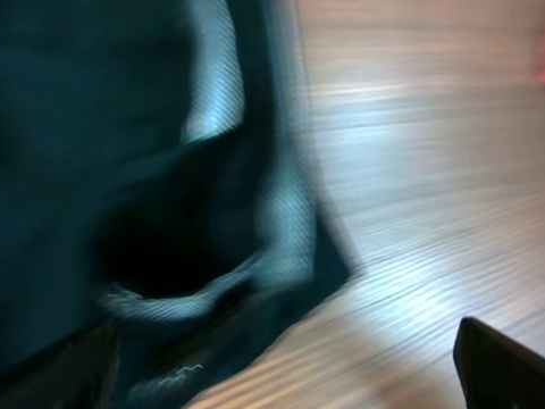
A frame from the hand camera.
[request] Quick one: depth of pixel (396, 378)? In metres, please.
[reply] The camera is 0.304 metres from pixel (396, 378).
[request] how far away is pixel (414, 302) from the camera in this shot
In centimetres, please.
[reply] That's 30.5 centimetres.
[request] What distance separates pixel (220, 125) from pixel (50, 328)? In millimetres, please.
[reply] Best guess: 137 millimetres.
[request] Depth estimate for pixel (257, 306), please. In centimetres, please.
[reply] It's about 22.9 centimetres away.
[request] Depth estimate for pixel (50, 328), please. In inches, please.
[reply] About 7.3 inches from the camera.
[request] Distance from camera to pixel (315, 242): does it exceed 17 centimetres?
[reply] Yes.
